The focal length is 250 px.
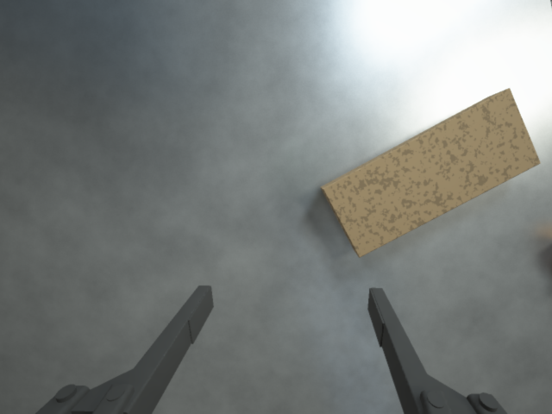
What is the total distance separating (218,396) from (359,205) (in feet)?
0.86

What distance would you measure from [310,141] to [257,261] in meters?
0.13

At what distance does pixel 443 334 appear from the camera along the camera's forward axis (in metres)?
0.26

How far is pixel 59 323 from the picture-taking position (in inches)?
11.73

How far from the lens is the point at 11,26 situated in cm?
26.1

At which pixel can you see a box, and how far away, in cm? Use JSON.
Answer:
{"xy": [432, 172], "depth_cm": 21.0}

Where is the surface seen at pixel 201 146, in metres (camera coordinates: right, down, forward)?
(-0.069, -0.059, 0.257)

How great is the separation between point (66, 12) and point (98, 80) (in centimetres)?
6.2

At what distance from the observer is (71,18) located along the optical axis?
25.4 centimetres

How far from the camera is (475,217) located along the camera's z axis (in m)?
0.24

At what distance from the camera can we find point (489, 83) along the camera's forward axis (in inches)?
8.62

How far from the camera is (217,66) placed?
0.805 ft

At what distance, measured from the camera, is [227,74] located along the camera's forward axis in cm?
24.5

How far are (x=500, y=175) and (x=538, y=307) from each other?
0.535 feet

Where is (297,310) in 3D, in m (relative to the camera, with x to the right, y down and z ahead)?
(0.025, 0.109, 0.269)
